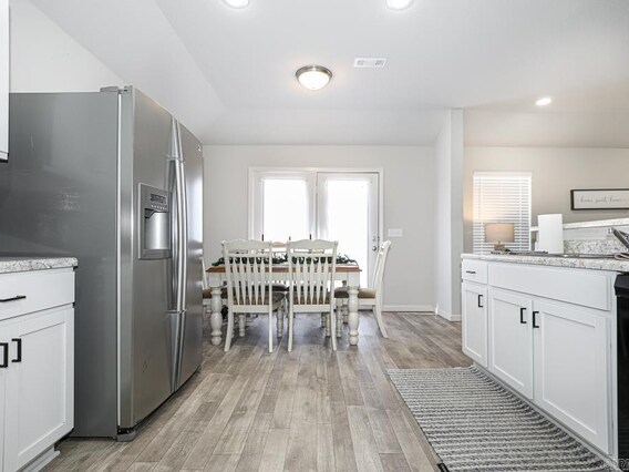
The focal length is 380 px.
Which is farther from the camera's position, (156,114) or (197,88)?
(197,88)

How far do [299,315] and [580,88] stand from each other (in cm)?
438

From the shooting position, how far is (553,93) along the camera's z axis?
4.37 m

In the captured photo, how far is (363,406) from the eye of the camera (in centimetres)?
222

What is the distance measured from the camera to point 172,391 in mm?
2223

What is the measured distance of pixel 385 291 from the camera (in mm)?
5484

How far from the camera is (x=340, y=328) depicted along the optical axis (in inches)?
160

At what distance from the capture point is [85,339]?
70.6 inches

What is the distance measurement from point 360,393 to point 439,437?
666 mm

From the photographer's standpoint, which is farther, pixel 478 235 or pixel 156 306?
pixel 478 235

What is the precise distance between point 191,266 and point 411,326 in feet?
9.61

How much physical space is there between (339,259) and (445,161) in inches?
83.8

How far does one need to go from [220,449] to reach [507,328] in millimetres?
1697

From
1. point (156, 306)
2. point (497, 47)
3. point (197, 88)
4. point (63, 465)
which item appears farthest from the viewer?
point (197, 88)

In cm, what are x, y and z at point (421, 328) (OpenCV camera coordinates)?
(124, 107, 434)

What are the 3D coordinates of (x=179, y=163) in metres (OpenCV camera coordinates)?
(-0.82, -0.44, 2.29)

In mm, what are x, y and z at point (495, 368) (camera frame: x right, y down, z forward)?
(1145, 837, 2361)

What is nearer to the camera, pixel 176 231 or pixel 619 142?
pixel 176 231

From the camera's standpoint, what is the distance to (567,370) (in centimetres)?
168

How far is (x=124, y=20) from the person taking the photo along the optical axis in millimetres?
2649

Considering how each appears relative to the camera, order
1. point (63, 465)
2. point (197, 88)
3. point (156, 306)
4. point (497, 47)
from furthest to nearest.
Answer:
point (197, 88), point (497, 47), point (156, 306), point (63, 465)

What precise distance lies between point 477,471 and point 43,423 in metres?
1.76

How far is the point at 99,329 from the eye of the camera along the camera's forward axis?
179 cm
